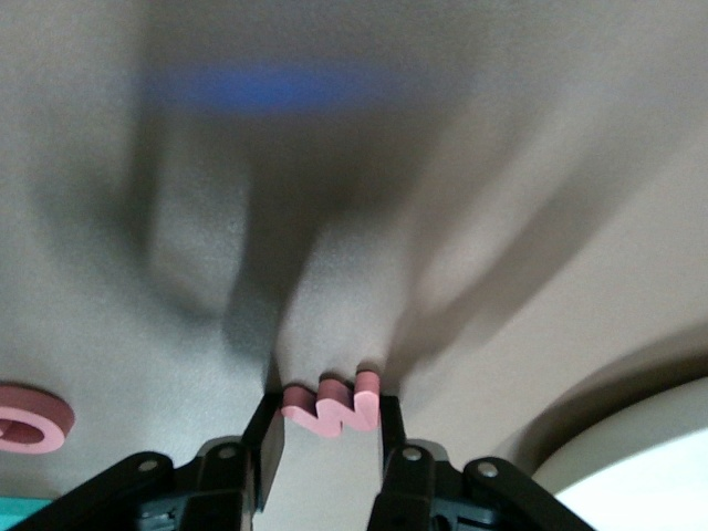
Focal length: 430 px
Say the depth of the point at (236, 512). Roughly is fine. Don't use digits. three inches
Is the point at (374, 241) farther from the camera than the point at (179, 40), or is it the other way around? the point at (374, 241)
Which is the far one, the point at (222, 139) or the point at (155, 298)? the point at (155, 298)
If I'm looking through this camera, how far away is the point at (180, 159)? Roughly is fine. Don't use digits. four inches
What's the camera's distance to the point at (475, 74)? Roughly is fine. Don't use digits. three inches
